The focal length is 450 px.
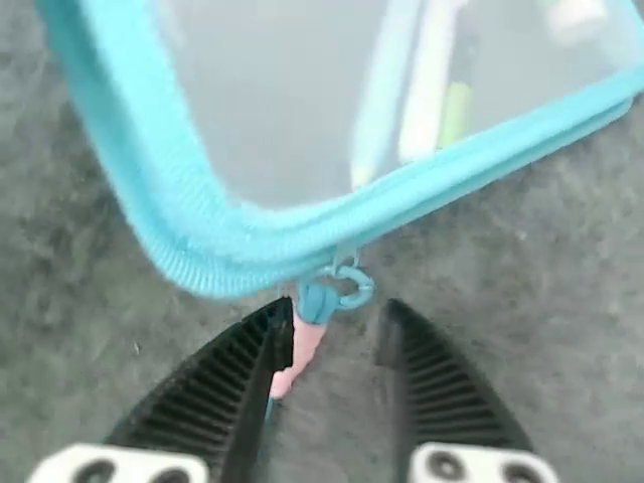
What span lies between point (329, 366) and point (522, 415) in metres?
0.081

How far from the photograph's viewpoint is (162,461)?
0.073m

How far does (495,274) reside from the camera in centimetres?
19.1

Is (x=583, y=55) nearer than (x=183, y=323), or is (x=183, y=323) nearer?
(x=183, y=323)

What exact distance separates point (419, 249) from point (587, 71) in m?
0.115

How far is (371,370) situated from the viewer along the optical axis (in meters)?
0.179

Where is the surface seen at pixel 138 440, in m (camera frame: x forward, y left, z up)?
(0.079, 0.033, -0.034)

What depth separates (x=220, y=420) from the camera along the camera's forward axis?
0.288 ft

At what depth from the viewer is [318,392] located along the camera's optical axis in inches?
6.93

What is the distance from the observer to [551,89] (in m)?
0.205

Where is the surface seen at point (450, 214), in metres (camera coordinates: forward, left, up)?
(0.191, -0.050, 0.011)

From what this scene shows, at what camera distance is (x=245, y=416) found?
3.63 inches

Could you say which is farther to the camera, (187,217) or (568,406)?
(568,406)

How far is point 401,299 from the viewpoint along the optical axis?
0.184 metres

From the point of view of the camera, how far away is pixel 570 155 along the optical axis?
0.662ft

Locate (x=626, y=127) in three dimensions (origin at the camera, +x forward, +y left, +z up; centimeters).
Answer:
(20.8, -13.5, 5.2)

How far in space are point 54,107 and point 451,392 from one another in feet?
0.576

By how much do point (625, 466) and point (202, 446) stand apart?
0.188 metres

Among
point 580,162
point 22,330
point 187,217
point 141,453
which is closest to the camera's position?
point 141,453

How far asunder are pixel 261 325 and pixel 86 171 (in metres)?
0.105

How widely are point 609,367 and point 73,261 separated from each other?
219mm

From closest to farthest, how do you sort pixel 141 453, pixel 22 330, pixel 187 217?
pixel 141 453
pixel 187 217
pixel 22 330
